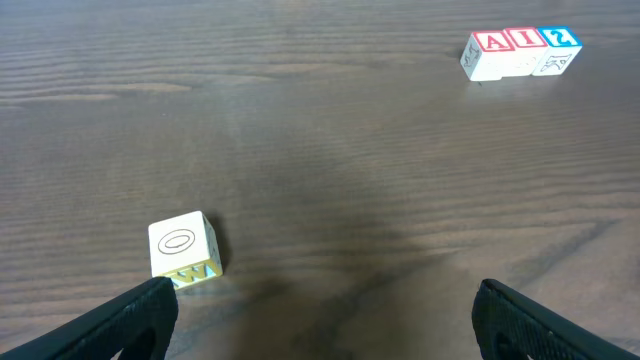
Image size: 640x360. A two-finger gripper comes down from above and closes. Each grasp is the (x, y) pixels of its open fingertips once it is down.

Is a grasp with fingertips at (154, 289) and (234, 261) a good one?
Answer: Yes

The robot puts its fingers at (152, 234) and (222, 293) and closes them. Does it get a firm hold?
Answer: Yes

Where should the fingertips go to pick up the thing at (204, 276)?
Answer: [[145, 270], [236, 243]]

